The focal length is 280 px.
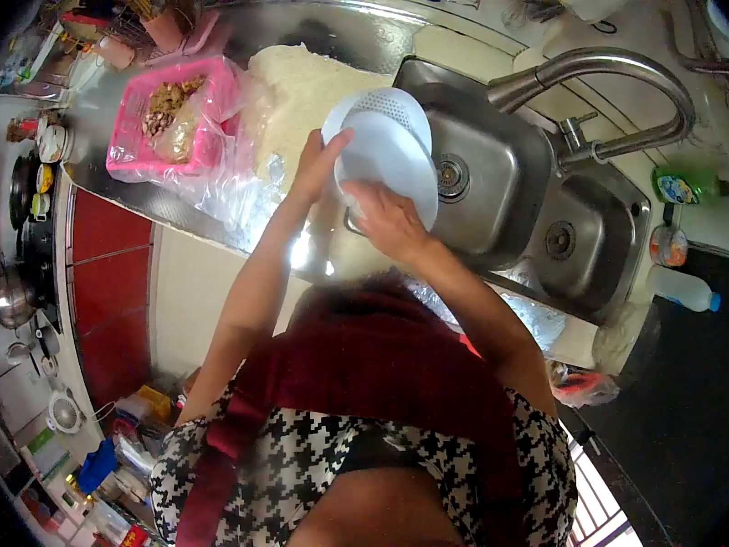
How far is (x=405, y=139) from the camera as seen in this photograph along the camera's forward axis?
0.47 meters

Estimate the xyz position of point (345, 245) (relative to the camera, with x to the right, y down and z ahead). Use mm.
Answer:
(-35, -52, 512)

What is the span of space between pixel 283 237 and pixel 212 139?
25.6cm

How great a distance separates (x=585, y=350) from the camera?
510 millimetres

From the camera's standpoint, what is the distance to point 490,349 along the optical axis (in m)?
0.31

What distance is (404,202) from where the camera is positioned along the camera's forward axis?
13.53 inches

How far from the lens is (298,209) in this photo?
358 mm

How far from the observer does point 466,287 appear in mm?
342

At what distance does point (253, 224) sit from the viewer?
0.52 metres

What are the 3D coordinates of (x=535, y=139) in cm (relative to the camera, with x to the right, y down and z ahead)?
(38.7, -30.4, 49.8)

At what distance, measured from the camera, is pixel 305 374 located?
218 mm

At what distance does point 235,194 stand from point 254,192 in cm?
4.0

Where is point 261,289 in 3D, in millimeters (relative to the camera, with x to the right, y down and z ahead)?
(-132, 21, 346)

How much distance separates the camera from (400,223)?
13.28 inches
